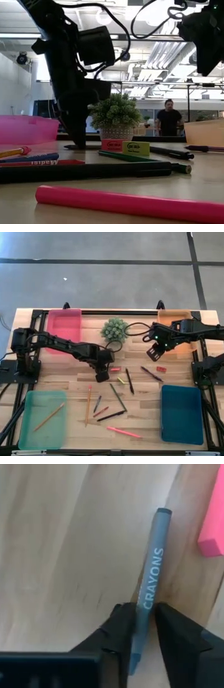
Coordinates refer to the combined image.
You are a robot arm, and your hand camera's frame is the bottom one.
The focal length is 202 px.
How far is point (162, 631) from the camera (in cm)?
8.9
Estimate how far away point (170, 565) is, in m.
0.100
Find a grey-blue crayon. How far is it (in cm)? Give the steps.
Location: (154, 557)
Edge pixels: (132, 674), (163, 508)
Size in the image = √((163 − 132)² + (674 − 508)²) = 169 px
Actual size ≈ 7.8 cm
Distance = focal length × actual size / size in the image = 202 × 7.8 / 169 = 9.3 cm
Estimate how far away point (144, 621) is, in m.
0.092
